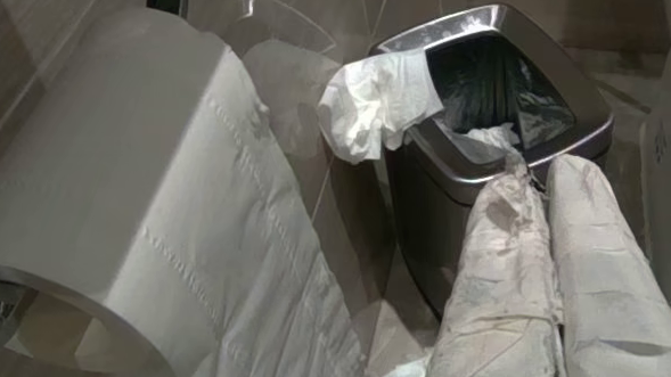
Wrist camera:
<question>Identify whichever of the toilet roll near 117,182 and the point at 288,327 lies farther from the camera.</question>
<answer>The point at 288,327</answer>
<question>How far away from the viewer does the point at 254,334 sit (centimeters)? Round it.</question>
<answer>28 centimeters</answer>
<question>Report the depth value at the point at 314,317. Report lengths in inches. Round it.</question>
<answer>14 inches</answer>
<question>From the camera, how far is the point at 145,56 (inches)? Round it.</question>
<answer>10 inches</answer>
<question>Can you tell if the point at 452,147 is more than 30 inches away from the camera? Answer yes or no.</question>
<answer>No</answer>
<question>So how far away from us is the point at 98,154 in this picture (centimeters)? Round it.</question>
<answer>23 centimeters</answer>
